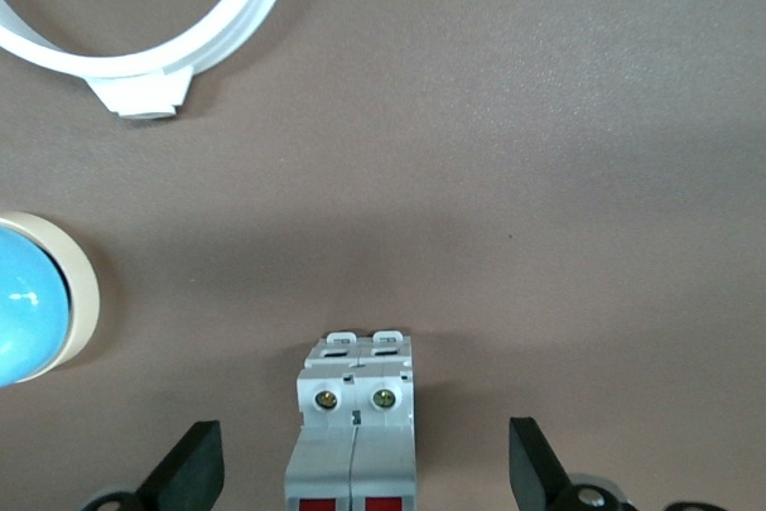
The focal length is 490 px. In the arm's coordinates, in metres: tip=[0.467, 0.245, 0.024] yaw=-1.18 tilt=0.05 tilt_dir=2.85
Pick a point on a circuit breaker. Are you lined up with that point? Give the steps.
Circuit breaker: at (355, 448)
Spot straight below the gripper: (365, 428)
Offset right in the image ~ 0.000 m
Offset up in the image ~ 0.007 m (measured parallel to the ground, though from here the point appears below the landing spot)
Image right, in the arm's axes = (cos(yaw), sin(yaw)) = (cos(-1.18), sin(-1.18)) = (0.381, -0.925)
Image up, in the arm's axes = (-sin(yaw), cos(yaw)) = (0.925, 0.381)
Move = offset right * image right + offset up * image up = 0.000 * (0.381, -0.925) + 0.007 * (0.925, 0.381) = (0.006, 0.003) m
Goal = tip + move = (0.467, 0.245) + (0.006, 0.003) = (0.473, 0.248) m
Distance to move = sqrt(0.006**2 + 0.003**2) = 0.007 m
Lined up (within 0.02 m)? 0.007 < 0.02, so yes
